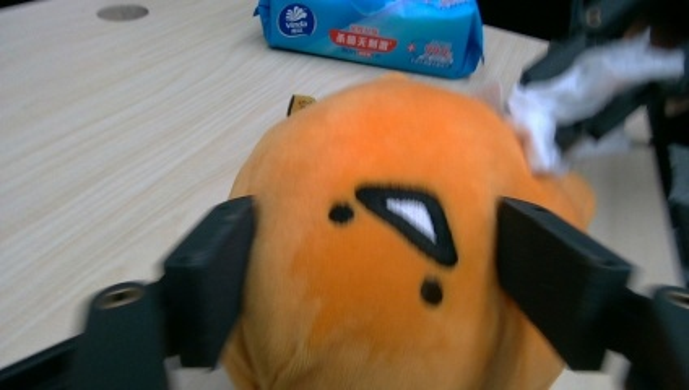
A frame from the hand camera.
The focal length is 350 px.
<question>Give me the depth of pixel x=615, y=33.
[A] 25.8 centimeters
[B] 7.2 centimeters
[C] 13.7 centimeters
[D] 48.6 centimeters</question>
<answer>C</answer>
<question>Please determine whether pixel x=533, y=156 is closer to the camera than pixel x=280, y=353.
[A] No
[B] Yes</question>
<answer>A</answer>
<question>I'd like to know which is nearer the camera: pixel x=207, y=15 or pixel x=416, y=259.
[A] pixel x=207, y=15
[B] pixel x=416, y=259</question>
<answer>B</answer>
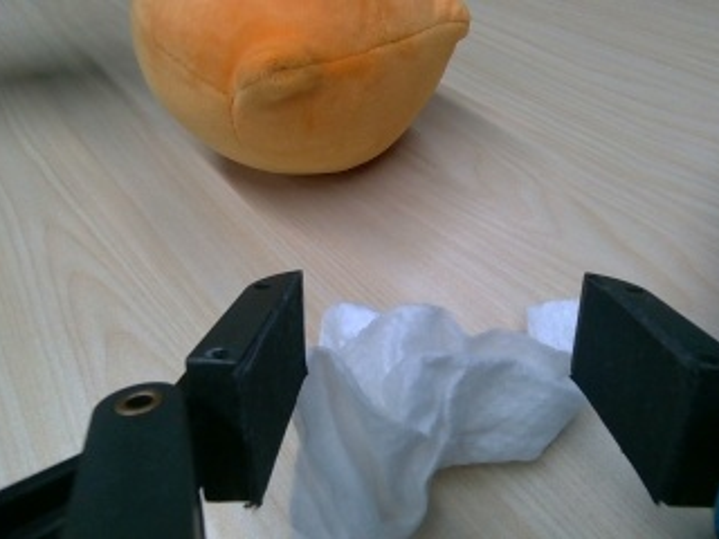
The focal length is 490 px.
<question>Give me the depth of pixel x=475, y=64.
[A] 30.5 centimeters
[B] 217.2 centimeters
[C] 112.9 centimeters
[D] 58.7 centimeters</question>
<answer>A</answer>
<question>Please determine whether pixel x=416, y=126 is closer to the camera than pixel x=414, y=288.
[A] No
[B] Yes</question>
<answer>A</answer>
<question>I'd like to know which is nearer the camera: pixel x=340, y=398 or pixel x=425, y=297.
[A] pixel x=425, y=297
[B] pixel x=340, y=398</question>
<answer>B</answer>
